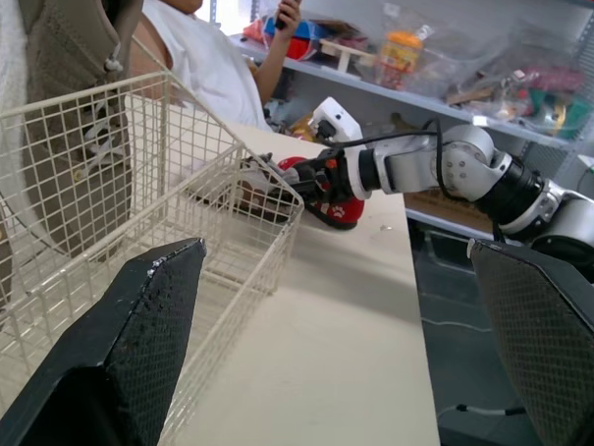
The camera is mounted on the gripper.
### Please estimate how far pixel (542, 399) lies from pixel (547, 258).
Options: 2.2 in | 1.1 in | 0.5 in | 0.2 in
1.1 in

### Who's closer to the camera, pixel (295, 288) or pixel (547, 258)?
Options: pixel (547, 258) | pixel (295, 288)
pixel (547, 258)

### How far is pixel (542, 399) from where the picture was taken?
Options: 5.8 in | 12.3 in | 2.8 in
2.8 in

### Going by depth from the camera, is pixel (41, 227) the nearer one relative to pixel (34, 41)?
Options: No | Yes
No

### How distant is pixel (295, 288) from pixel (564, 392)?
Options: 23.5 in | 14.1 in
14.1 in

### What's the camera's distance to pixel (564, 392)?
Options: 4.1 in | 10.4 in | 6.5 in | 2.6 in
2.6 in

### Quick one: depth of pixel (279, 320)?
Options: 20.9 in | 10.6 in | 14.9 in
14.9 in

